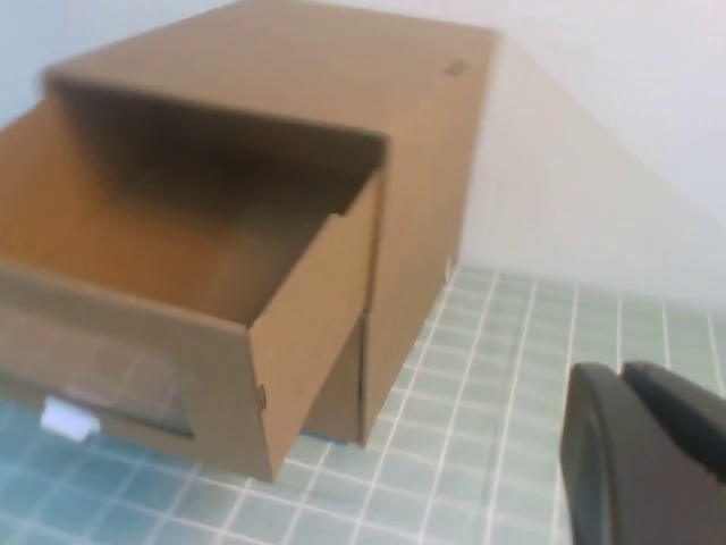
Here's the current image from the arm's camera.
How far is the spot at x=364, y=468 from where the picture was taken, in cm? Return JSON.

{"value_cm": 57.5}

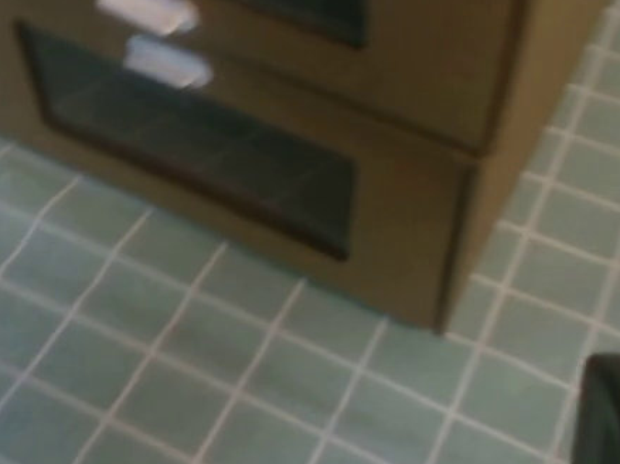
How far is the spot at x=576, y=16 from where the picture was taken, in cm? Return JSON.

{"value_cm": 41.2}

